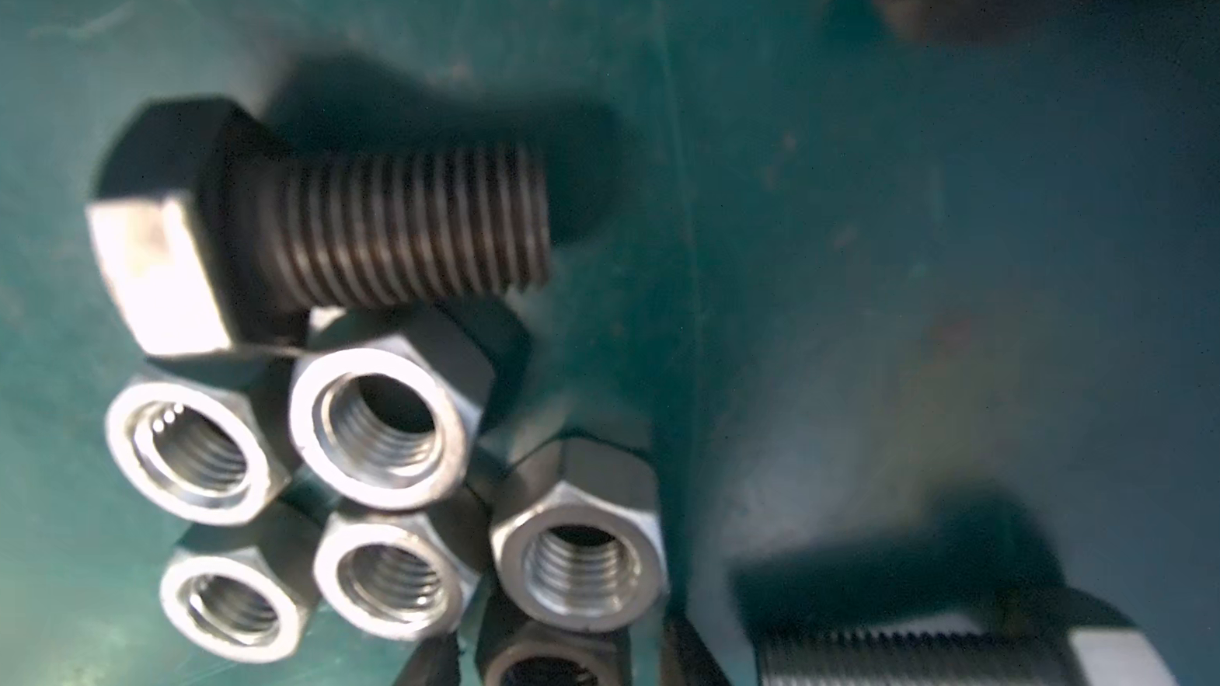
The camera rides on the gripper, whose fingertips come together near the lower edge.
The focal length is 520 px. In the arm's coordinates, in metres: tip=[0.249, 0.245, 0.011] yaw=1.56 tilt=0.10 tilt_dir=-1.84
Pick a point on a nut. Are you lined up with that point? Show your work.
Nut: pixel (581, 485)
Going straight down, the gripper lands at: (571, 671)
Error right in the picture ≈ 0.001 m
Error up in the picture ≈ 0.045 m
Picture right, in the arm's axes = (cos(yaw), sin(yaw)) = (cos(1.56), sin(1.56)) = (0.011, 1.000)
Picture up, in the arm's axes = (-sin(yaw), cos(yaw)) = (-1.000, 0.011)
Move = error right × picture right + error up × picture up = 0.001 × (0.011, 1.000) + 0.045 × (-1.000, 0.011) = (-0.045, 0.001) m
New position = tip + move = (0.249, 0.245) + (-0.045, 0.001) = (0.204, 0.246) m
Length of the move = √((-0.045)² + 0.001²) = 0.045 m
Lined up (within 0.02 m)? 0.045 ≥ 0.02, so no
